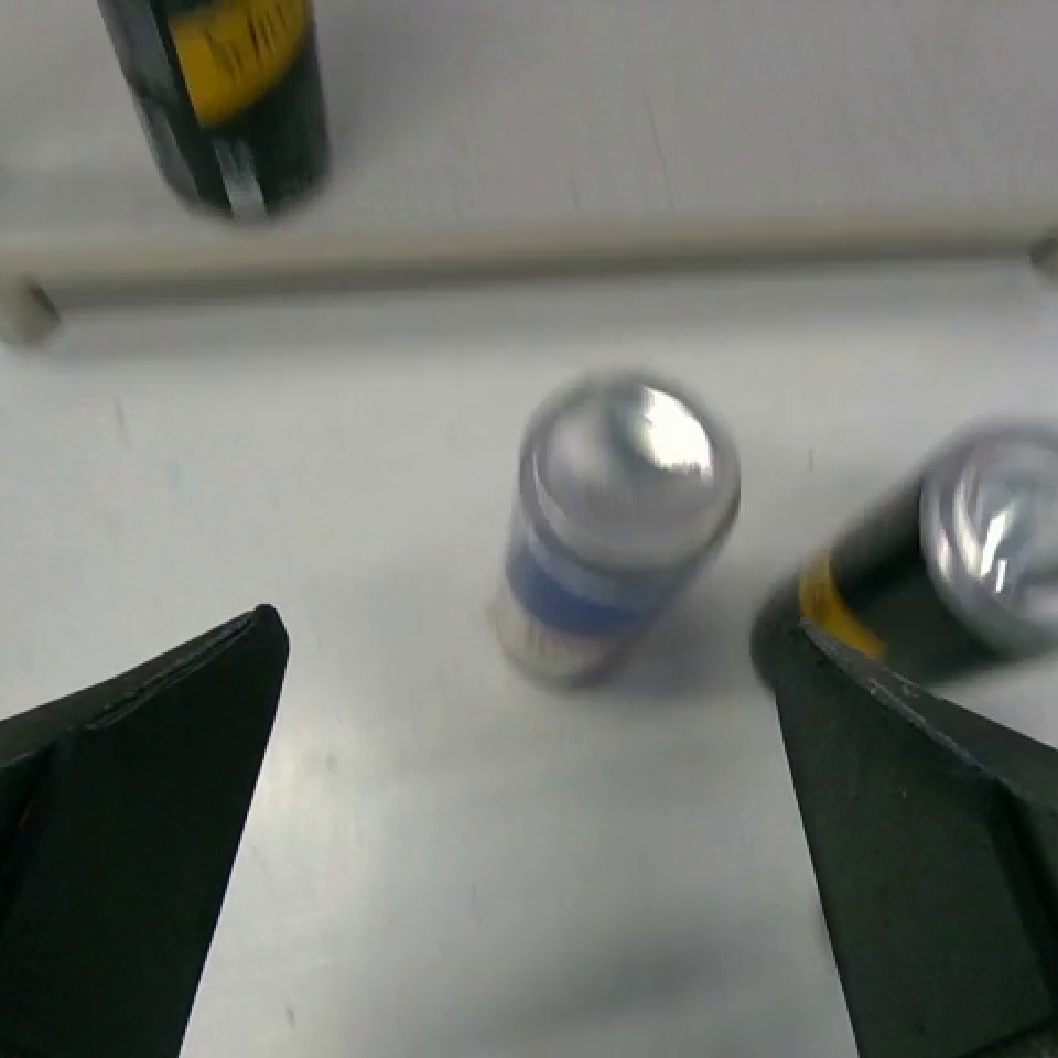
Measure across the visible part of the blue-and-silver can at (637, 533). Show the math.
Actual size ≈ 4.8 cm
Opposite edges: (515, 513), (719, 548)
Size in the image = sqrt((719 - 515)^2 + (548 - 513)^2) = 207 px
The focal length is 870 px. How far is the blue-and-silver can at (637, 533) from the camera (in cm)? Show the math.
Distance from the camera = focal length * actual size / size in the image = 870 * 4.8 / 207 = 20.2 cm
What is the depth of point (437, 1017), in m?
0.266
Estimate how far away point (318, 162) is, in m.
0.282
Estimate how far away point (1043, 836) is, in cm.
6.7
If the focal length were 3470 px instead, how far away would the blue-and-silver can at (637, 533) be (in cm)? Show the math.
Distance from the camera = focal length * actual size / size in the image = 3470 * 4.8 / 207 = 80.5 cm
